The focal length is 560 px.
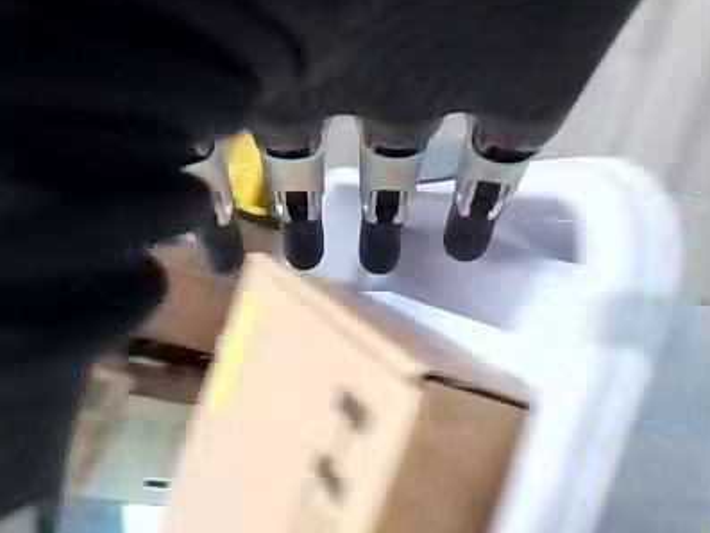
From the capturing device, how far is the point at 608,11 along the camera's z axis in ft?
0.288

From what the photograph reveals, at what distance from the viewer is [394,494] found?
196 millimetres

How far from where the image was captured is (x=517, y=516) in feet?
0.658

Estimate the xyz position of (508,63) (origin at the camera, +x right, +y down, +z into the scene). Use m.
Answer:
(0.024, -0.031, 0.092)

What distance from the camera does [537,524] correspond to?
19.6 centimetres

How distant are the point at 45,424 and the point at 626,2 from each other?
0.100 meters

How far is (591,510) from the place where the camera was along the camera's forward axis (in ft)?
0.665

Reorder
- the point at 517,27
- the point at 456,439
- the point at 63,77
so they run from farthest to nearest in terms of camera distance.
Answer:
the point at 456,439, the point at 517,27, the point at 63,77

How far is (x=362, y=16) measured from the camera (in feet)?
0.242

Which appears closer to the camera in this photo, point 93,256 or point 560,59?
point 93,256

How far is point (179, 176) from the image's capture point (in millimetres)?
66

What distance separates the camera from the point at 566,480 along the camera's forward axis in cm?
19.5

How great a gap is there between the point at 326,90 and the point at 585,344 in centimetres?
14.7

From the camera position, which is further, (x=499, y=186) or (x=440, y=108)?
(x=499, y=186)

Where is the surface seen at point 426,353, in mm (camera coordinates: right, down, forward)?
(28, 34, 219)

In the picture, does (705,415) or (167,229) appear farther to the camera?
(705,415)

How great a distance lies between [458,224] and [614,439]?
0.311 ft

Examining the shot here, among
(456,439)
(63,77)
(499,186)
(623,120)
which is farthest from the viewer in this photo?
(623,120)

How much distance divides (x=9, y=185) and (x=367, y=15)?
4.7cm

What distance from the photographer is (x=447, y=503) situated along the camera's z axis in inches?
7.92

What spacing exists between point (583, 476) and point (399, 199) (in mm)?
118

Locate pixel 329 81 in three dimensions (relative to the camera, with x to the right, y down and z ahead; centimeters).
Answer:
(-0.4, -2.9, 9.2)
